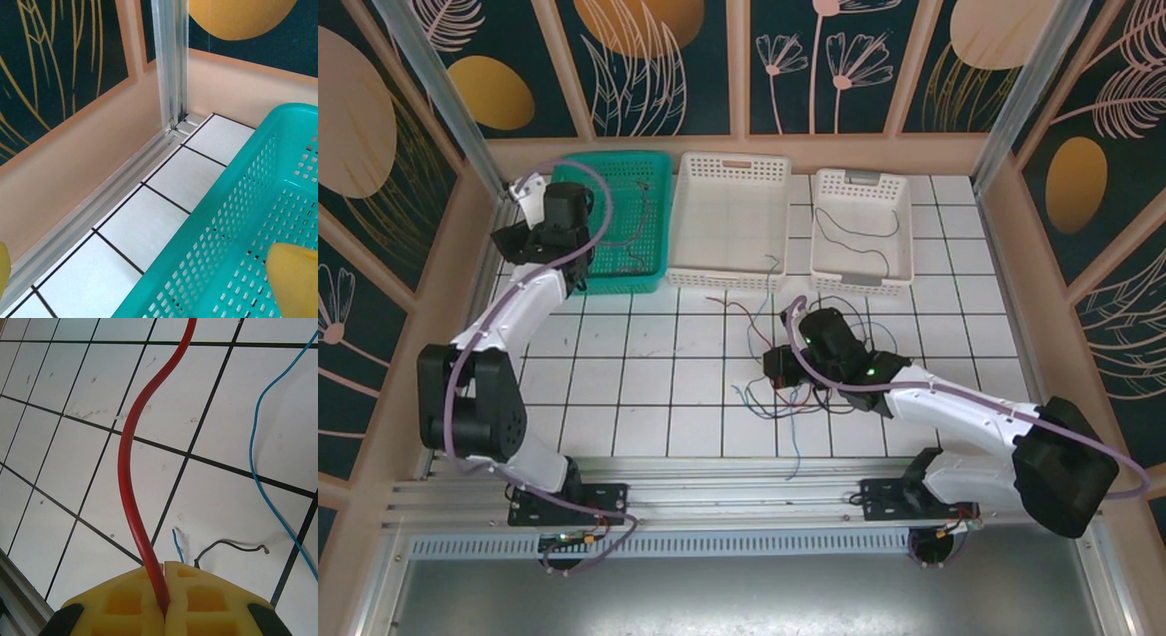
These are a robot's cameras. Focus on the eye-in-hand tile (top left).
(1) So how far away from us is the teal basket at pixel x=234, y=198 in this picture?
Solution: Approximately 0.270 m.
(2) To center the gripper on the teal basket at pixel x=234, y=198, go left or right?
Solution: Looks like right.
